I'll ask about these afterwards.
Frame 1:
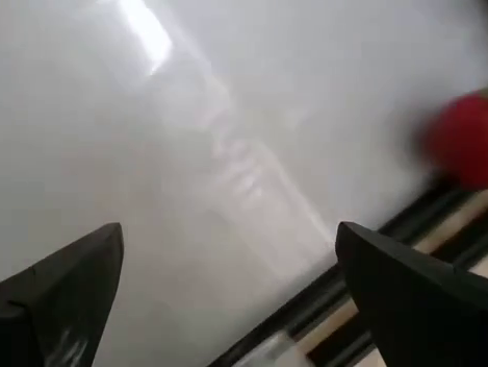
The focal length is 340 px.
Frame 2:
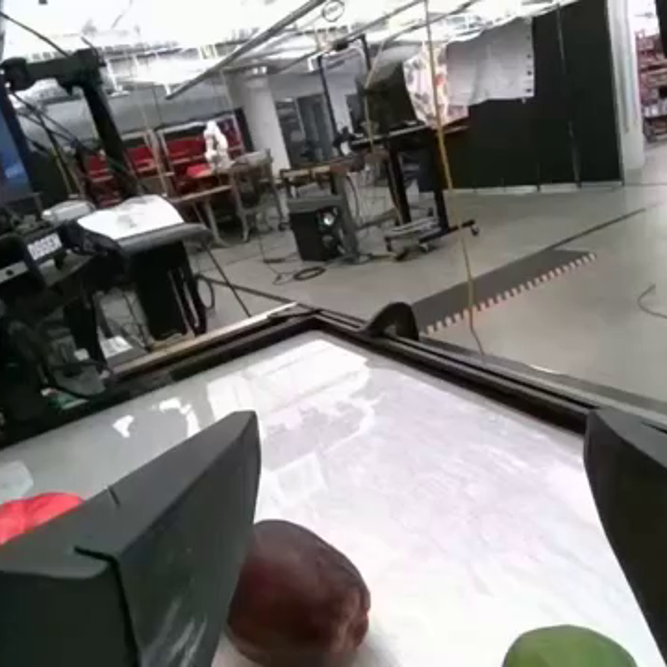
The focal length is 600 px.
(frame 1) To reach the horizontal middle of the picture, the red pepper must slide left.
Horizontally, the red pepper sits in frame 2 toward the left.
